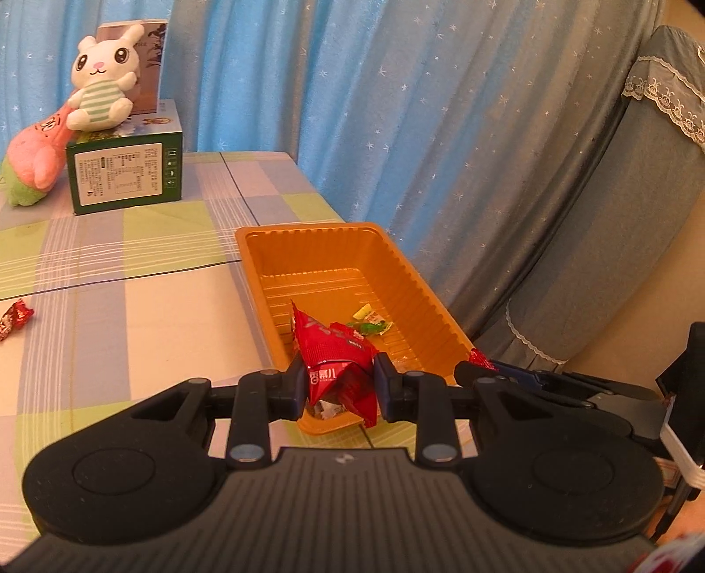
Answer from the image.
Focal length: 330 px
Q: Guess how far the red packet at (334, 352) is from the lens.
A: 14 cm
Q: Tell me how far into the scene the green box at (125, 178) sits, measured from the camera.
A: 44 cm
Q: What depth does the camera see the stuffed rabbit at (103, 83) at?
A: 34 cm
Q: Which has the larger distance to the camera, point (146, 198) or point (211, 64)?
A: Point (211, 64)
Q: Point (517, 111) vs point (309, 289): how much deeper into the scene is the first?
A: 39 cm
Q: Looking at this photo, what's the depth of point (388, 453)?
A: 6 cm
